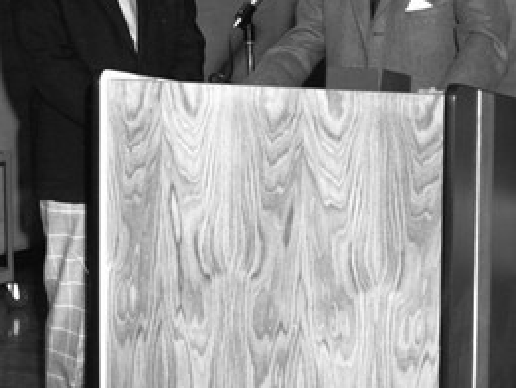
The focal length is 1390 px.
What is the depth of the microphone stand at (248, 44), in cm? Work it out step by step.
Opposite edges: (247, 16), (253, 71)
True span ≈ 17.4 cm
Apparent span = sqrt((253 - 247)^2 + (71 - 16)^2) = 55 px
Distance = focal length * true span / apparent span = 1390 * 17.4 / 55 = 439.7 cm
